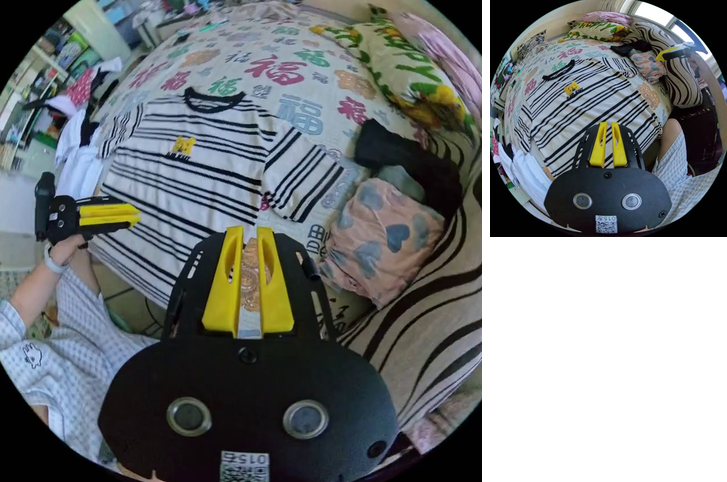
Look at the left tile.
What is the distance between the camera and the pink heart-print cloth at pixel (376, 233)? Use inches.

8.6 in.

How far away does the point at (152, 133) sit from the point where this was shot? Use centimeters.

35.6 cm.

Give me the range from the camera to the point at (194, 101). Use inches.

13.2 in.

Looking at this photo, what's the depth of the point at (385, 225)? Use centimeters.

21.3 cm.

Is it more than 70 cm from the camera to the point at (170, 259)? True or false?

False.

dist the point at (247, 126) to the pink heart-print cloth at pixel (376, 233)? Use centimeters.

35.2 cm.

